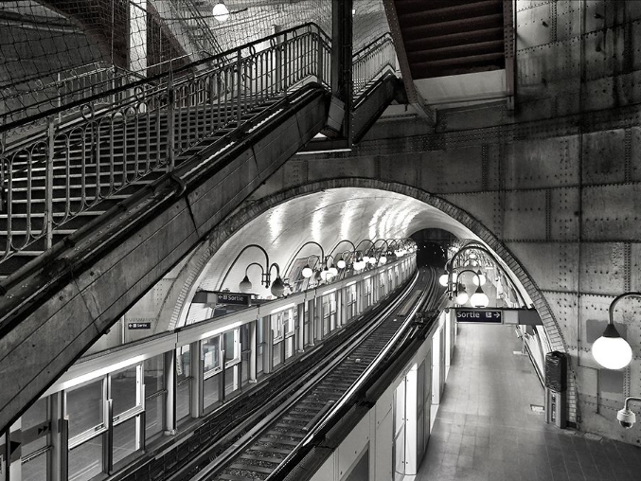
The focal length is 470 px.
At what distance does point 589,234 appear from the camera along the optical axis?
8641 millimetres

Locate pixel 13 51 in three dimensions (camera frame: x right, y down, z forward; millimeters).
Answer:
(-7990, -4918, 12262)

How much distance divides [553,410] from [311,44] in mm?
8325

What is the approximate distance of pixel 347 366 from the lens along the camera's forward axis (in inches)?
475

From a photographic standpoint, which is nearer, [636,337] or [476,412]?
[636,337]

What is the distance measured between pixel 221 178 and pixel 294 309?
44.4 feet

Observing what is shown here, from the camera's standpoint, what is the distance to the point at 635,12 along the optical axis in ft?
26.3

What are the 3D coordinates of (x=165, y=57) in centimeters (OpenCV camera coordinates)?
(-455, -536, 1384)

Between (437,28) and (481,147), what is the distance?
9.25 feet

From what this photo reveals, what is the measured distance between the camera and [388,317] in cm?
1917

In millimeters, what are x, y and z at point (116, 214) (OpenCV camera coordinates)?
(-1608, -205, 3726)

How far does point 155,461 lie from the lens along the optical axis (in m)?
7.34

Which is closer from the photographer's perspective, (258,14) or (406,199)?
(406,199)

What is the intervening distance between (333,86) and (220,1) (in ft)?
32.4

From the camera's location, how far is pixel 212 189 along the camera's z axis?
4504 mm

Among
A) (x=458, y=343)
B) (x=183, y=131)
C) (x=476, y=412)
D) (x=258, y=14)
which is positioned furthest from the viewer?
(x=458, y=343)

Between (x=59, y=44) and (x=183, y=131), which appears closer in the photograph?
(x=183, y=131)

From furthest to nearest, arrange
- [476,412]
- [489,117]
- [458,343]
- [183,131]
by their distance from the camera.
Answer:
[458,343], [476,412], [489,117], [183,131]

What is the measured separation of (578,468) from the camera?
783 cm

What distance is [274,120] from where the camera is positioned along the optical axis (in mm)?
5611

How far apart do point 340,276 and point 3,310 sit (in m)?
21.1

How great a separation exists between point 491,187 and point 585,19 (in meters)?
3.36

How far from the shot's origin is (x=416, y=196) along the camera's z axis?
416 inches
